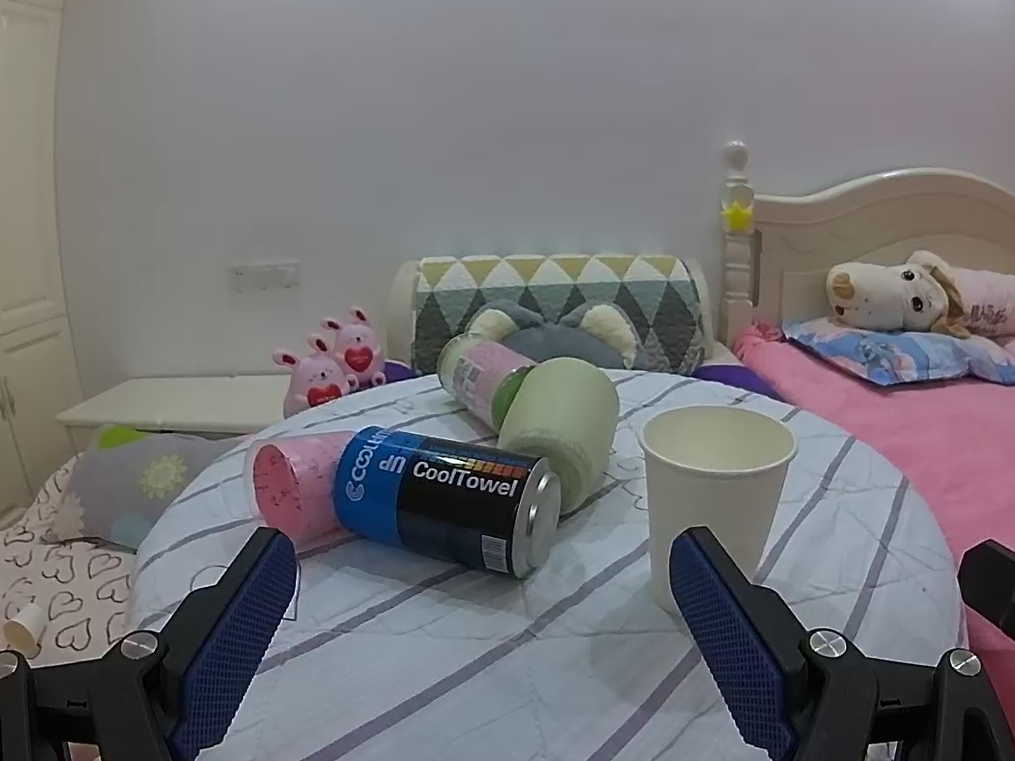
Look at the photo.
Q1. how far the CoolTowel can seen at x=448, y=512 from the round table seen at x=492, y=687
A1. 8.9 centimetres

Q2. From this photo, how wide is the CoolTowel can?
A2. 6.2 centimetres

Q3. Given the CoolTowel can and the cup, return the one closer to the camera.
A3. The cup

Q4. Compare the depth of the green roll and the round table. Which is farther?
A4. The green roll

Q5. Find the distance between the cup seen at x=715, y=503 and the green roll seen at x=562, y=424.
A5. 13.1 centimetres

